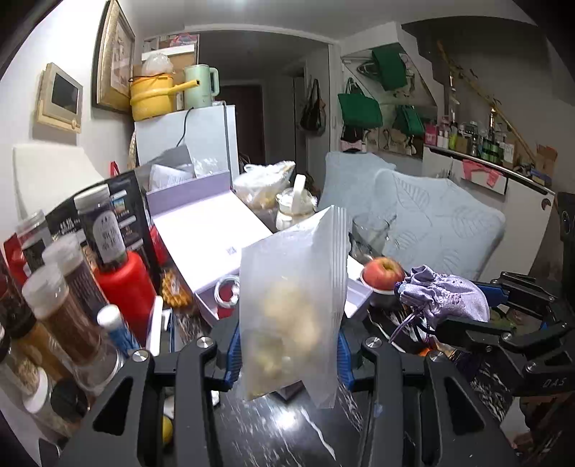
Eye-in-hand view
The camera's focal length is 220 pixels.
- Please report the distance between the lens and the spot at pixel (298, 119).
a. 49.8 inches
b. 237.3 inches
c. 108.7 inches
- c.
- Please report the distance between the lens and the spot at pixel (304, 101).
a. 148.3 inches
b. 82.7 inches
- b.
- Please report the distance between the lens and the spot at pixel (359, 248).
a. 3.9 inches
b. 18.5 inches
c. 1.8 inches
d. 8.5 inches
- b.
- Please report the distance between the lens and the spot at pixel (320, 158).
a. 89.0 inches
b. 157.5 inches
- a.
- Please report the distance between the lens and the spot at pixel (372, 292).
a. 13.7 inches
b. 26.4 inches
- a.
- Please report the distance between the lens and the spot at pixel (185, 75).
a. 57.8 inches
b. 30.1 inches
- b.
